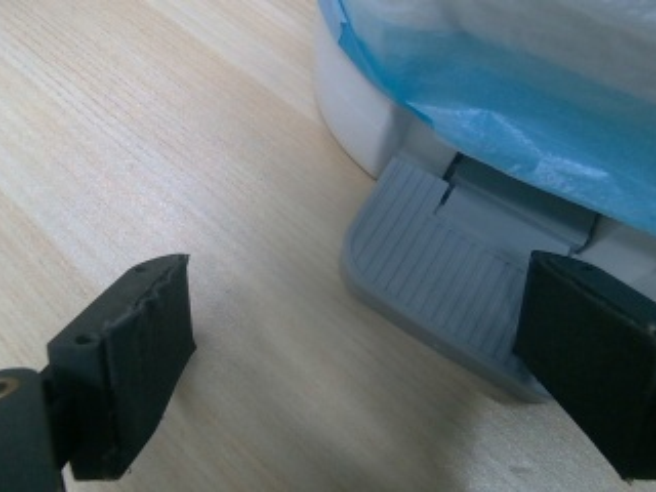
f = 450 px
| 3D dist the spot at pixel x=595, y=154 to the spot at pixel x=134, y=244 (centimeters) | 10.9 |
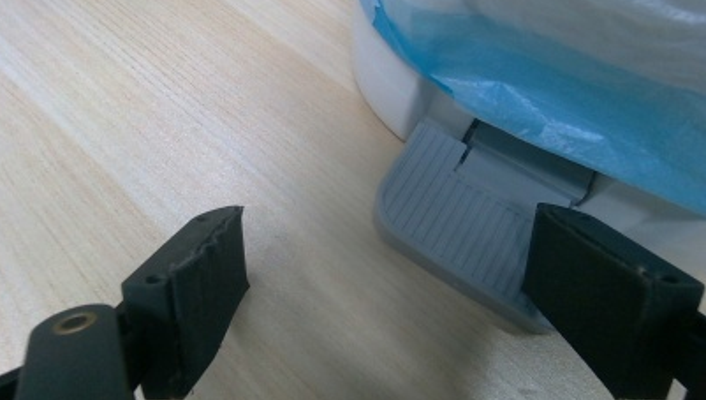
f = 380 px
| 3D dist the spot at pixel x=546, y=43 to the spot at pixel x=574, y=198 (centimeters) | 4.2 |
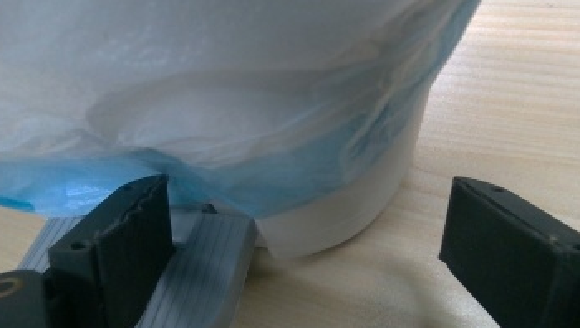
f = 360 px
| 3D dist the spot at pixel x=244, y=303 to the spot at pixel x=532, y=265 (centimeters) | 8.5 |
